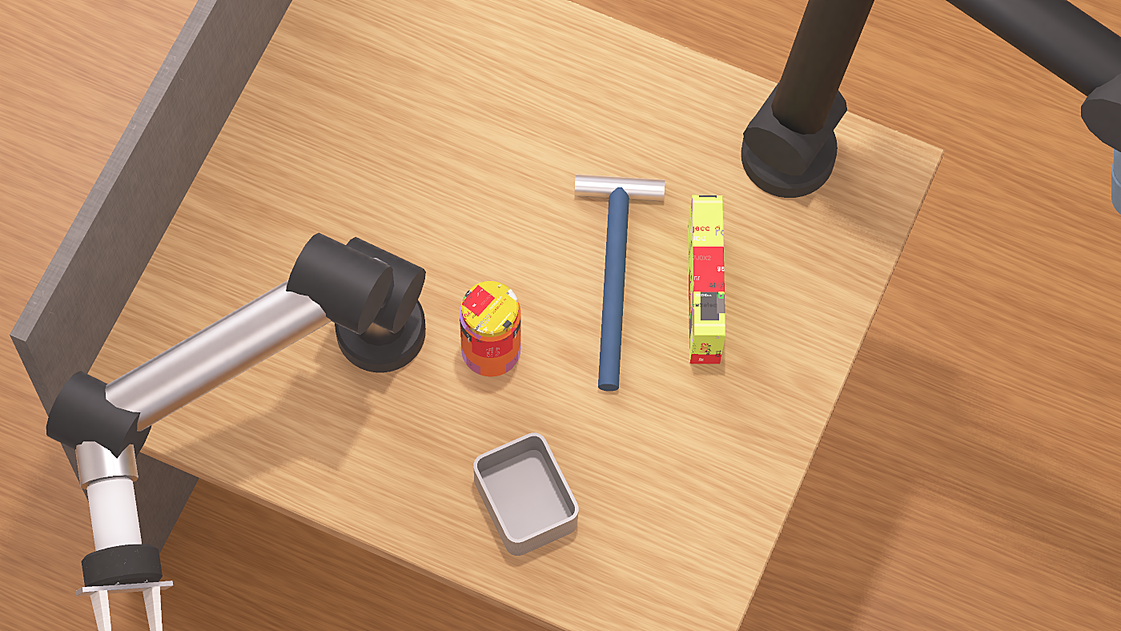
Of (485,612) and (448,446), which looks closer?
(448,446)

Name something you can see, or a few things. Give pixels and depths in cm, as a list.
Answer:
- hammer (615, 259): 323.7 cm
- jar (490, 328): 307.7 cm

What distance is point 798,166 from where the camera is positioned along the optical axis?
3211 millimetres

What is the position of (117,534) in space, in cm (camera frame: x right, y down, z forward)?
(-48.2, 23.8, 290.2)

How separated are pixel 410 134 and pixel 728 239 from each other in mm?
418

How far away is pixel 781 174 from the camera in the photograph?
3.27m

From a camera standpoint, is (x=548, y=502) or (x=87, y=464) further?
(x=548, y=502)

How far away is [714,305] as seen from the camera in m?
3.14

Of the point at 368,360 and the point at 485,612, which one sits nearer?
the point at 368,360

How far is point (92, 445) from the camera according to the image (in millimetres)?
2921

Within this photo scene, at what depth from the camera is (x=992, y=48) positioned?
4193 millimetres

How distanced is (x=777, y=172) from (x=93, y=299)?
841 mm

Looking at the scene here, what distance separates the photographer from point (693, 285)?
316.6cm

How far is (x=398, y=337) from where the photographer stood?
3.18 metres

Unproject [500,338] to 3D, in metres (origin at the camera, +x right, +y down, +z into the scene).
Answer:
(-0.069, 0.026, 3.093)

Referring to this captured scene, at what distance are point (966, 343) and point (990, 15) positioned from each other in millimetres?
1348

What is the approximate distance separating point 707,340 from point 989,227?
106.2 centimetres

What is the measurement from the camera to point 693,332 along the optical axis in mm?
3141
